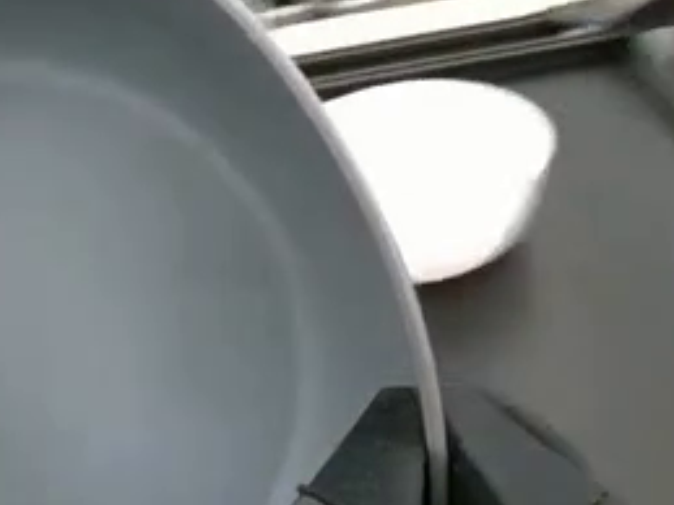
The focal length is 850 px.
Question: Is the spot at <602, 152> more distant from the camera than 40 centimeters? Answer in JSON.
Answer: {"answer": true}

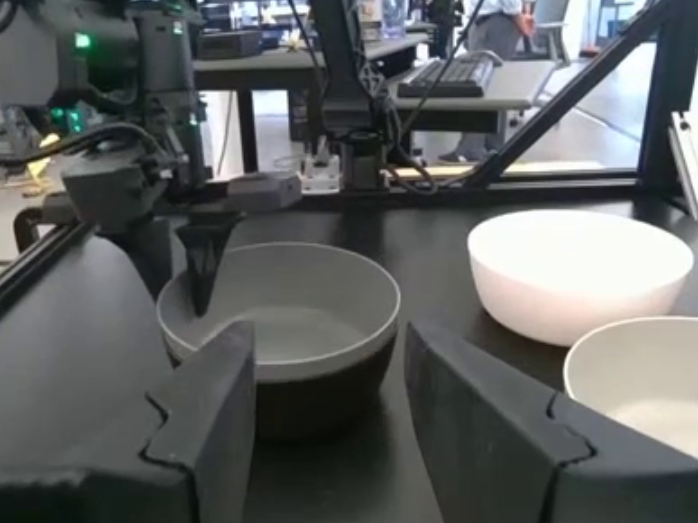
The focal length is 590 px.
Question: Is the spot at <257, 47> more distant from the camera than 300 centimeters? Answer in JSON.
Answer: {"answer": false}

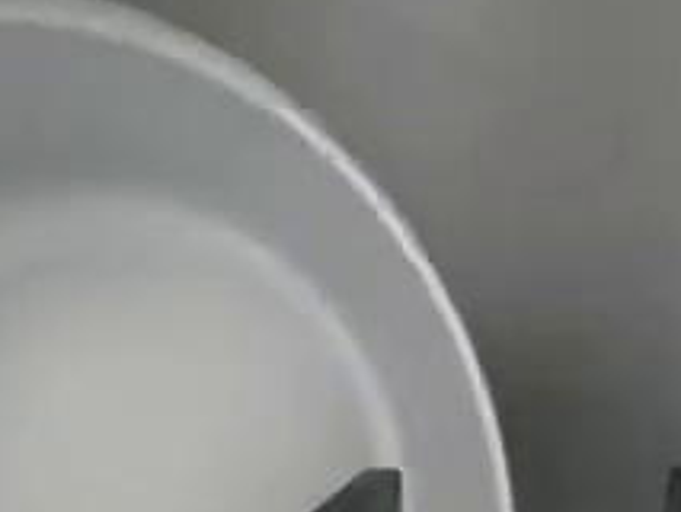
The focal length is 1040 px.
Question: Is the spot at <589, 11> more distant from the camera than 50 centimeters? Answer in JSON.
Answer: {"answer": false}

